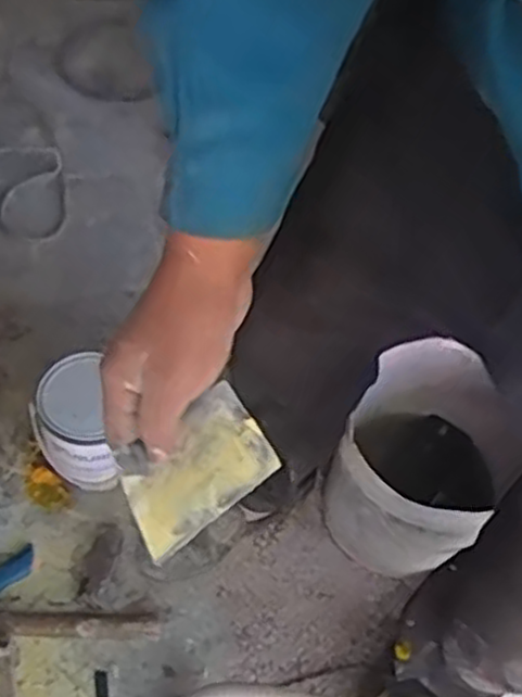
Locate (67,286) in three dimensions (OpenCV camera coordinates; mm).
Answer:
(-336, -104, 1400)

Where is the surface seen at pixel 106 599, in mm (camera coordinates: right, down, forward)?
(-216, 352, 1074)

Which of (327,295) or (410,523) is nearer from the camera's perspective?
(327,295)

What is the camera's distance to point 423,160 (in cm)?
59.7

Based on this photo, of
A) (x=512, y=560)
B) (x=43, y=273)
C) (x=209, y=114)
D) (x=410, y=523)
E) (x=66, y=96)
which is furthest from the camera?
(x=66, y=96)

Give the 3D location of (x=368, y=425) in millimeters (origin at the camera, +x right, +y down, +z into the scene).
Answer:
(159, 118, 1212)

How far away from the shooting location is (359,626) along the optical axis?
1107 millimetres

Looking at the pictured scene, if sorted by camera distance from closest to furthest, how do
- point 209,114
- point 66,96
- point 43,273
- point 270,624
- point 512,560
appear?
point 209,114 → point 512,560 → point 270,624 → point 43,273 → point 66,96

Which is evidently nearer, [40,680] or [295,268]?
[295,268]

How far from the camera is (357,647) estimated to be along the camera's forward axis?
108.8cm

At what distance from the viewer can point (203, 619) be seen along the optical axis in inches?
42.91

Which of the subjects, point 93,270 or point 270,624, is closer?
point 270,624

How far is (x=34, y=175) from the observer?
60.11 inches

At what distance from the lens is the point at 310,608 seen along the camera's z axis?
1.113m

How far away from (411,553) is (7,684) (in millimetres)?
558

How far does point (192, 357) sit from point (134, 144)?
1175 mm

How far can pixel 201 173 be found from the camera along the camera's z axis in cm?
45.9

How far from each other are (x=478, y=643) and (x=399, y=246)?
1.162 ft

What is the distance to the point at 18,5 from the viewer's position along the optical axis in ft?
5.897

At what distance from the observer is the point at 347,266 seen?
0.695m

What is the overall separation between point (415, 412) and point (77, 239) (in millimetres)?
676

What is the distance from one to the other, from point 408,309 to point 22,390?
2.596 ft

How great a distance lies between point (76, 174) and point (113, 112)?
6.47 inches
